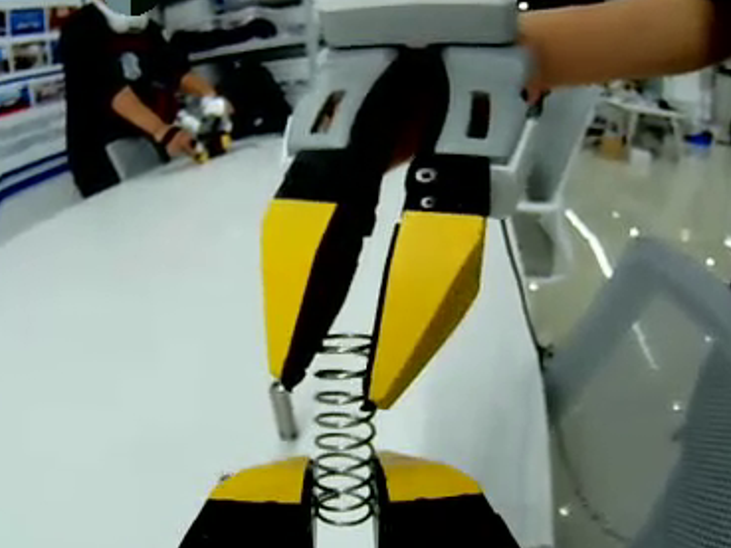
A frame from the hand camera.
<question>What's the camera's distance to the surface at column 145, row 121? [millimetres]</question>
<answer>about 1188 mm</answer>
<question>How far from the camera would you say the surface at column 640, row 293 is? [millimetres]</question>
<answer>about 291 mm</answer>
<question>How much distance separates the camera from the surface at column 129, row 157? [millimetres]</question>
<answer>about 1295 mm</answer>
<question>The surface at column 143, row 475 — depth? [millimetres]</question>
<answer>about 275 mm</answer>
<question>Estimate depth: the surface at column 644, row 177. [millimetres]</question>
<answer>about 3283 mm</answer>
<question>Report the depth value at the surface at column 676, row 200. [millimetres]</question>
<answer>about 2699 mm</answer>
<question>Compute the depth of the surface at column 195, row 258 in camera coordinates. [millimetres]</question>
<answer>about 642 mm</answer>
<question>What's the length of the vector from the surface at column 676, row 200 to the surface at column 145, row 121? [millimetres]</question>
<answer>about 3607 mm</answer>
